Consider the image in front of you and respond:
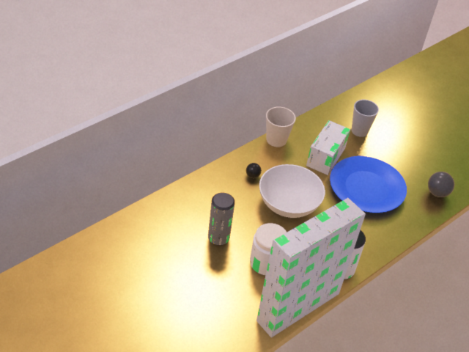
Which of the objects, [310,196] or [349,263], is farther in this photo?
[310,196]

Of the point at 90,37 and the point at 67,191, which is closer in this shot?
the point at 67,191

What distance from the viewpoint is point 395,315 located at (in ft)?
8.311

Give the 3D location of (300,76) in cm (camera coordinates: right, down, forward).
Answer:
(20.7, -31.3, 241.0)

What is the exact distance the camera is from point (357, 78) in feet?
8.771

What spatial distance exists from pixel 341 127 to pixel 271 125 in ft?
0.624

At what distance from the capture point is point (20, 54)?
3288mm

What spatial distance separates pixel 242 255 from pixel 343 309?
861mm

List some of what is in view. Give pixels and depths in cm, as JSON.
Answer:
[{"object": "cup", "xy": [363, 116], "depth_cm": 204.4}, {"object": "box", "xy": [308, 266], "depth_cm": 151.9}]

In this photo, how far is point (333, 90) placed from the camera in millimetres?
2609

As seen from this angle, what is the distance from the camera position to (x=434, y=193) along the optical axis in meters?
1.946

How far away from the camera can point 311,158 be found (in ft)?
6.500

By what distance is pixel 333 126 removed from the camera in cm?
201.8

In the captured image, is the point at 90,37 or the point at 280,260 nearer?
the point at 280,260

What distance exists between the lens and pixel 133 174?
213.4 centimetres

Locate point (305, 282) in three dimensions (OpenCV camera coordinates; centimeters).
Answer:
(14.6, 21.8, 156.3)

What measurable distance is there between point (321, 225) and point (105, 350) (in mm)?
516

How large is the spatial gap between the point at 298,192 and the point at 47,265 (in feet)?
2.101
